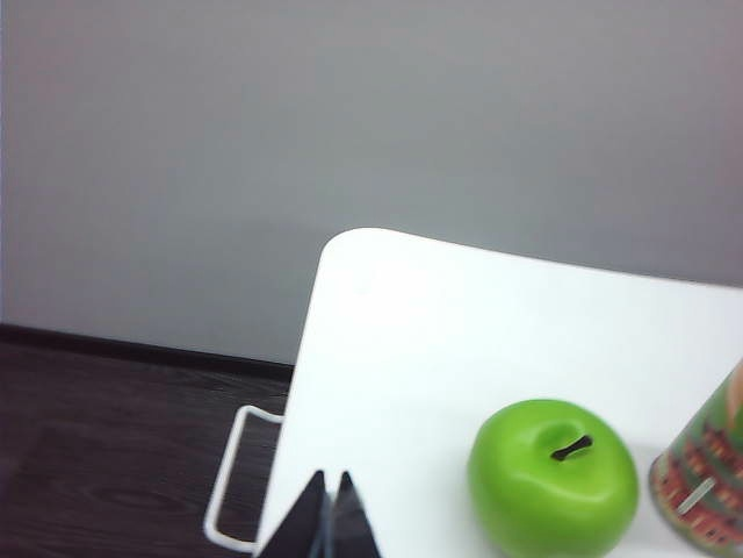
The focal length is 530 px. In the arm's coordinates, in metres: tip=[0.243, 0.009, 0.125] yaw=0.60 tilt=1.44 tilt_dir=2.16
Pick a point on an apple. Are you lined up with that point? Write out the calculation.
Apple: pixel (550, 471)
Where the gripper would land if it went straight down: below the picture
Gap right in the picture ≈ 0.093 m
Gap up in the picture ≈ 0.086 m
Picture right, in the arm's axes = (cos(yaw), sin(yaw)) = (cos(0.60), sin(0.60)) = (0.825, 0.565)
Picture up, in the arm's axes = (-sin(yaw), cos(yaw)) = (-0.565, 0.825)
Move = gap right * picture right + gap up * picture up = 0.093 * (0.825, 0.565) + 0.086 * (-0.565, 0.825) = (0.028, 0.123) m
New position = tip + move = (0.243, 0.009) + (0.028, 0.123) = (0.271, 0.132) m
Distance to move = sqrt(0.028^2 + 0.123^2) = 0.126 m
Lined up (within 0.02 m)? 0.126 >= 0.02, so no
